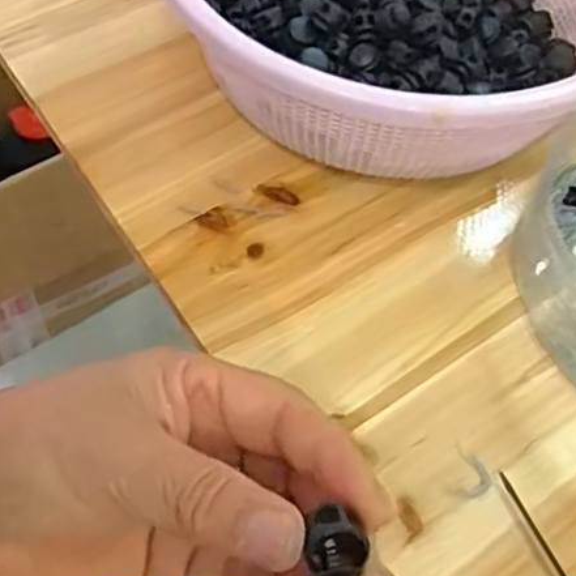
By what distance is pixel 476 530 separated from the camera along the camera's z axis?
361mm

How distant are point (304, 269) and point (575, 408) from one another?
146 millimetres

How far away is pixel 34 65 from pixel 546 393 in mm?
352

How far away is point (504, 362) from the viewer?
40.7 centimetres

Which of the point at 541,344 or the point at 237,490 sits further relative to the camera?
the point at 541,344

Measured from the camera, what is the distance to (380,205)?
0.453 m

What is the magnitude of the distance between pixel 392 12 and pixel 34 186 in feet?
2.011

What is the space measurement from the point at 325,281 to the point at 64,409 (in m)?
0.215

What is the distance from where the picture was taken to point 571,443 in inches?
15.24

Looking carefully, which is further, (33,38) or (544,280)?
(33,38)

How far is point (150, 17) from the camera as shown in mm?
521

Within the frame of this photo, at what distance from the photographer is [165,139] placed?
1.525ft

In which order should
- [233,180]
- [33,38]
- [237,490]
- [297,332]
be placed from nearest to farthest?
[237,490], [297,332], [233,180], [33,38]

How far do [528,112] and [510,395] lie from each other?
13.4 centimetres

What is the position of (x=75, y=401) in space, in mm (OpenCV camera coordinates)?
(-60, 31, 229)

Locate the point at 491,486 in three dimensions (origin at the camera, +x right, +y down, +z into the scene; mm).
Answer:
(90, 87, 372)

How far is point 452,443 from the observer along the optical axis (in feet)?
1.254

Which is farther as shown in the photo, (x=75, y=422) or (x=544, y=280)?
(x=544, y=280)

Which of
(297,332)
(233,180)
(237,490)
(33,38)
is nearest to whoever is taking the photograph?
(237,490)

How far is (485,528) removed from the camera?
36.2 cm

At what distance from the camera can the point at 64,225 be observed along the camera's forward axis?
976 mm

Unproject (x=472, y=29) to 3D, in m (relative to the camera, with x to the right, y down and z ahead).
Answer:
(0.108, -0.151, 0.463)

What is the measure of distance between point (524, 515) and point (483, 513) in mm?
18
